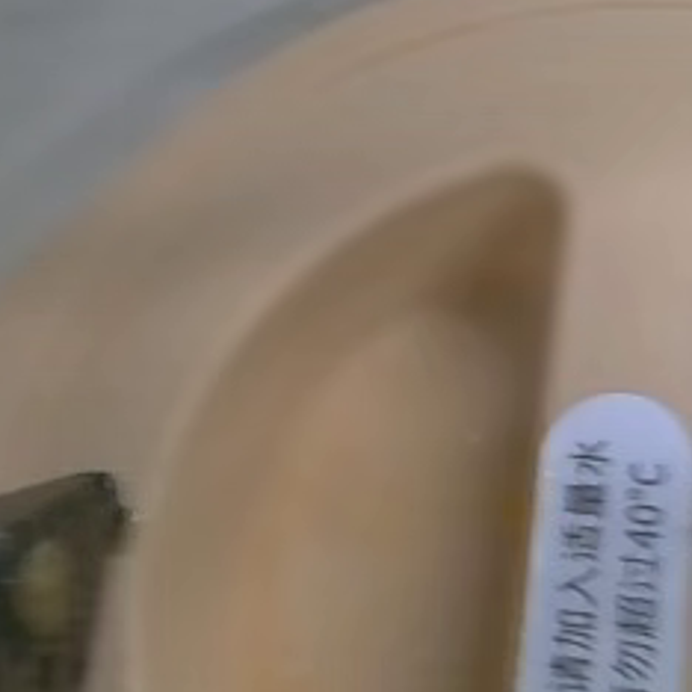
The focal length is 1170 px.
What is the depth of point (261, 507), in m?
0.11
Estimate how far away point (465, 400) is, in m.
0.11
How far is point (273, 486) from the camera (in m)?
0.11
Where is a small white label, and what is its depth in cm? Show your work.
Pixel: (607, 569)
Edges: (522, 641), (684, 653)
Apparent size = √((684 - 522)² + (653 - 641)²) = 162 px
Actual size ≈ 1.2 cm
Depth = focal length · actual size / apparent size = 1170 · 1.2 / 162 = 8.7 cm
